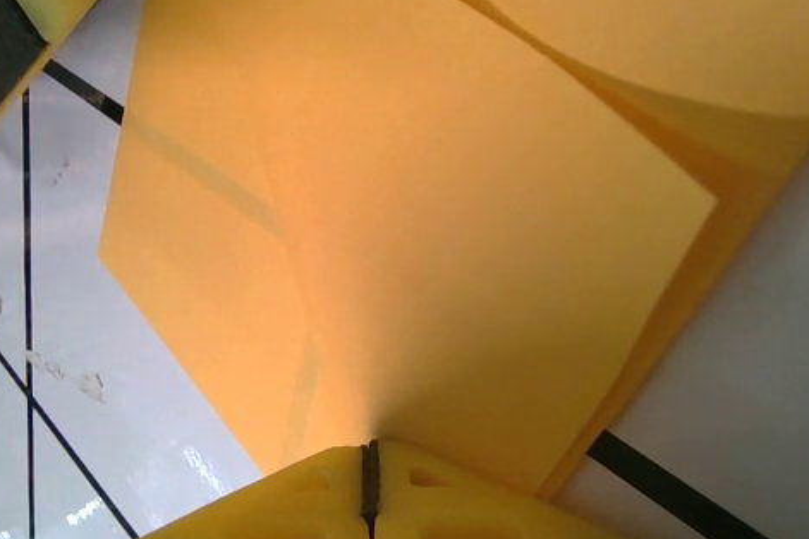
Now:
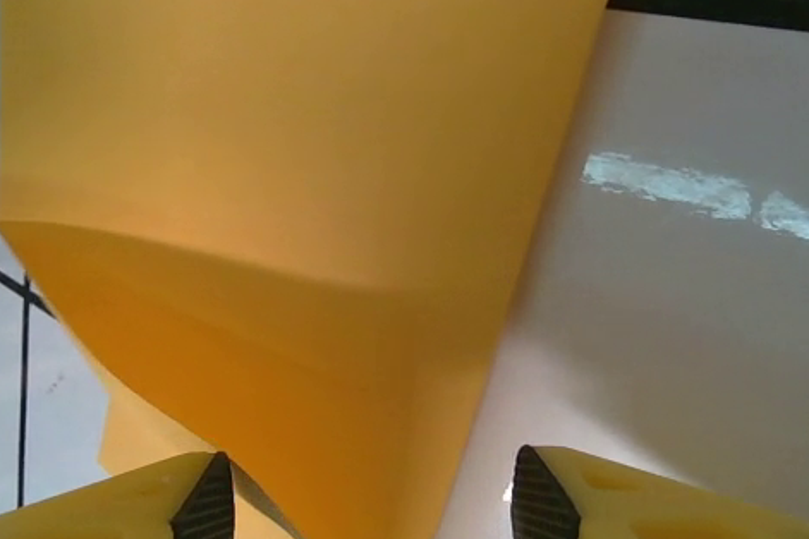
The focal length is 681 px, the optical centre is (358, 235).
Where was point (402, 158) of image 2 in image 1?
out of view
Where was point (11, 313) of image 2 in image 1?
hidden
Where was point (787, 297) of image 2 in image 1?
out of view
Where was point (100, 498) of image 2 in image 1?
on the gripper
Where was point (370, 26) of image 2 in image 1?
out of view
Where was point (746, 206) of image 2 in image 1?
out of view
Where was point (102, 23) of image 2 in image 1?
out of view
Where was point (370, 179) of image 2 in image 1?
out of view
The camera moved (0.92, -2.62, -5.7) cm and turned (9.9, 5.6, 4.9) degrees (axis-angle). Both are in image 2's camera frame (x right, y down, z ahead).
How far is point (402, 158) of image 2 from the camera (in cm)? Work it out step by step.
Match in image 1: out of view, so can't triangulate
Depth ≈ 11.7 cm
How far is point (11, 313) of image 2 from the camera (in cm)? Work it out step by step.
Match in image 1: hidden, so can't triangulate
Depth ≈ 20.9 cm
